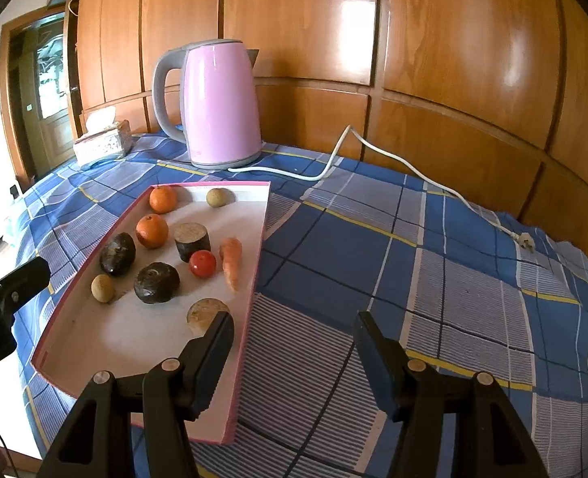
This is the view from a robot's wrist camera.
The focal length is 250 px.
The camera is separated from point (460,179) by 41.9 cm.
The camera is separated from point (378,46) by 35.6 cm.
The camera is separated from point (86,320) by 17.1 cm.
